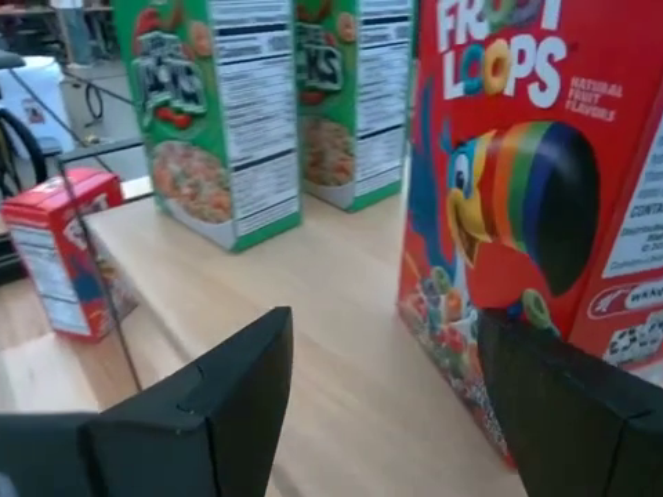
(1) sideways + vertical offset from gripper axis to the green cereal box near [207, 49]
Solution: 6.0cm left; 6.8cm up
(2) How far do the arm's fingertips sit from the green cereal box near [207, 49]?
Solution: About 11.8cm
